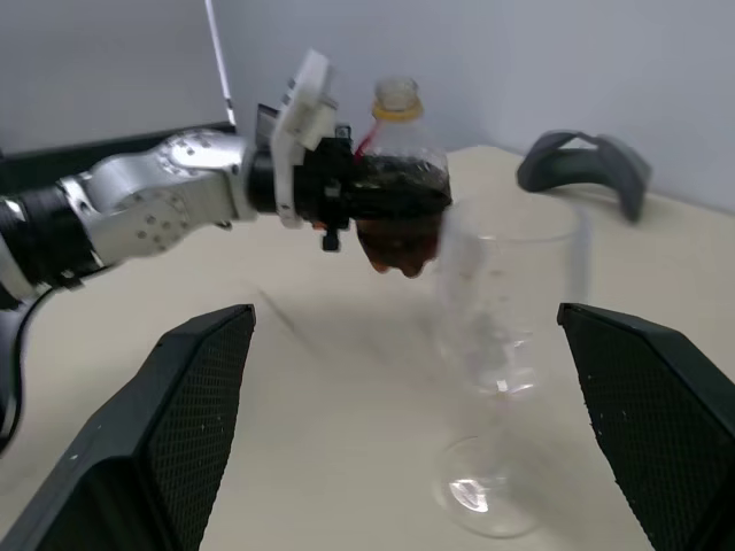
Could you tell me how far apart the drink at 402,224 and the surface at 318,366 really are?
14.6 cm

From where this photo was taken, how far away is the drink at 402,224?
30.9 cm

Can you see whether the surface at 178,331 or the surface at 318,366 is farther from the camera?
The surface at 318,366

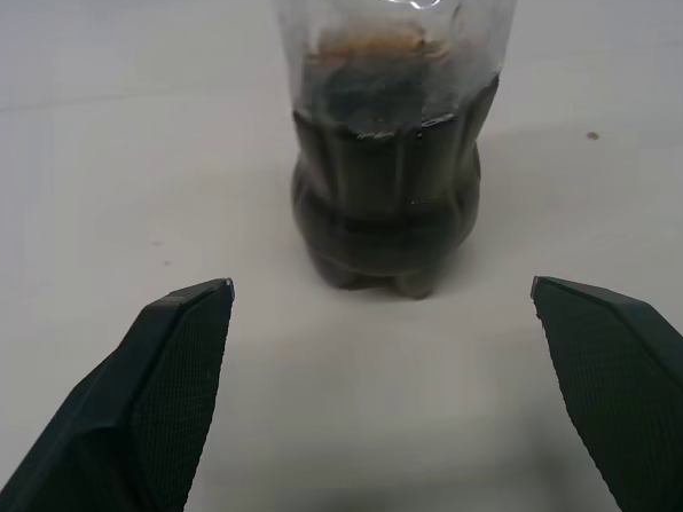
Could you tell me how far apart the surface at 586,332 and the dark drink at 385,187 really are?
5.4 cm

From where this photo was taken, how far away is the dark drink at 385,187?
11.0 cm

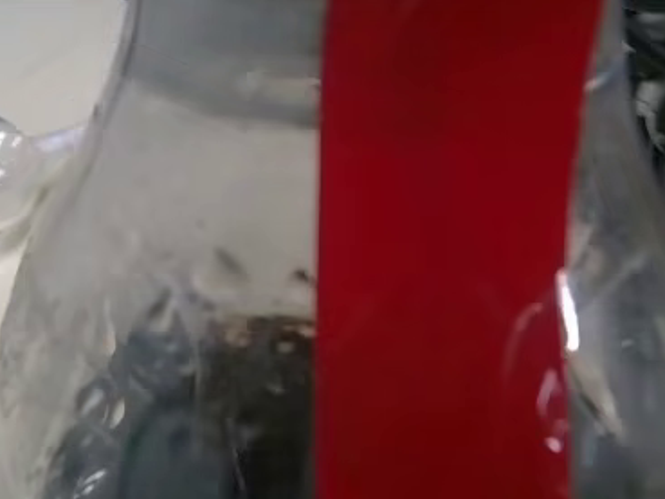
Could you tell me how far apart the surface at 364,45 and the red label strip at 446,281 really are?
2.2 cm

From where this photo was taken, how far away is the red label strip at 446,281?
6.5 cm

